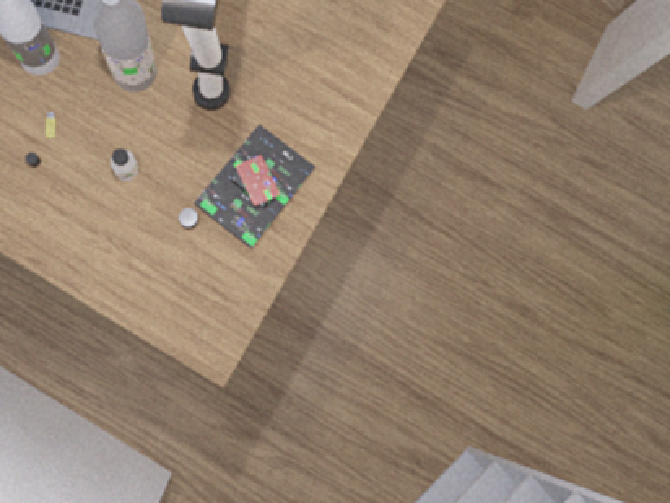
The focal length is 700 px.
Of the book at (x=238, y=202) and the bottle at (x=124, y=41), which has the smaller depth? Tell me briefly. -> The bottle is closer to the camera.
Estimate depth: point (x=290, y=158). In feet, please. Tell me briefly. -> Approximately 4.5 ft.
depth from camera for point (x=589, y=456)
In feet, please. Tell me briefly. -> 7.4 ft.
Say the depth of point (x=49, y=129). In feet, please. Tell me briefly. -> 4.3 ft from the camera.
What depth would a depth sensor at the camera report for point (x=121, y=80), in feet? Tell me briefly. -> 4.3 ft, roughly.
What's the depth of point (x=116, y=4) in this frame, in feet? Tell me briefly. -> 3.5 ft or so.
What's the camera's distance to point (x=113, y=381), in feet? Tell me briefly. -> About 6.8 ft from the camera.
